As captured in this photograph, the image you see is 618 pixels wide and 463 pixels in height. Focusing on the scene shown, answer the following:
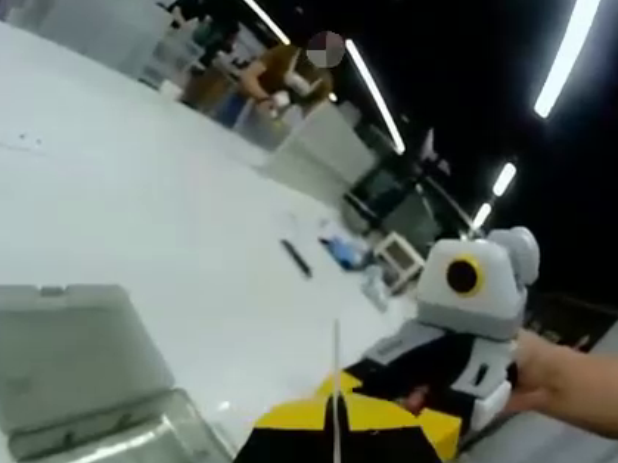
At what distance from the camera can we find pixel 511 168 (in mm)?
3513

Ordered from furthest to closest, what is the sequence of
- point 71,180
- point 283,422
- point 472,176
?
point 472,176, point 71,180, point 283,422

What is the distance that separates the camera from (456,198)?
16.061ft

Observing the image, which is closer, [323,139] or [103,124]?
[103,124]

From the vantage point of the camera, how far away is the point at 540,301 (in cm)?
391.2

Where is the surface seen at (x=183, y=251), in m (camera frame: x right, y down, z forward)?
(-0.192, 0.027, 0.450)

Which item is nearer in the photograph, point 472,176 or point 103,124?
point 103,124

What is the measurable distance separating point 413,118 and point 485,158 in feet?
4.389

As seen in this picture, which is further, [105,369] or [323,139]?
[323,139]

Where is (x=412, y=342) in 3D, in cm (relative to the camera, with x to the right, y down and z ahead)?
(6.8, 7.3, 19.0)

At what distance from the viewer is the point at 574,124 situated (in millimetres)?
2014

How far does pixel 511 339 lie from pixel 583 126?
3.116 meters

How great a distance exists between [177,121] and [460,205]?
5.000 m

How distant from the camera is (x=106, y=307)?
0.245 metres

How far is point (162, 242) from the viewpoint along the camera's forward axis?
0.424 metres

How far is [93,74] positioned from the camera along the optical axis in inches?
24.85

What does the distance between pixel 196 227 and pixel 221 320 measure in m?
0.198

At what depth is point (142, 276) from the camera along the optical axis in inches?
13.49

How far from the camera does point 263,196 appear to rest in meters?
0.947

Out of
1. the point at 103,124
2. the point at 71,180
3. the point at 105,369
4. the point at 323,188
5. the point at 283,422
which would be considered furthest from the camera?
the point at 323,188

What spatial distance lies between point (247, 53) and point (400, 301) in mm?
3991

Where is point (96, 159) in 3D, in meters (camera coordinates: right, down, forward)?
(-0.353, -0.126, 0.422)

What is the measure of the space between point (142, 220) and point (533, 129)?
367.9 centimetres
